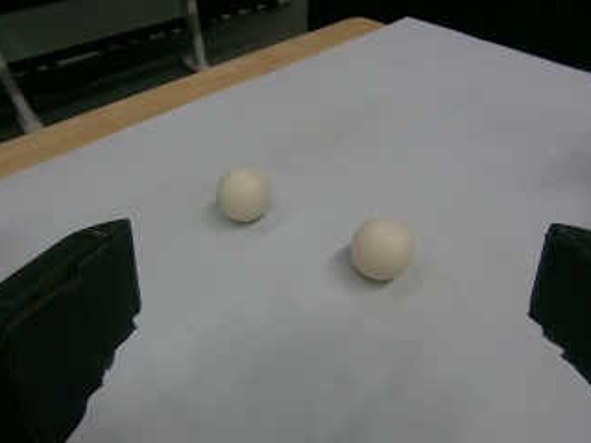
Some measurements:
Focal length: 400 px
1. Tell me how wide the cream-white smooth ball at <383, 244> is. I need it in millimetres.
37 millimetres.
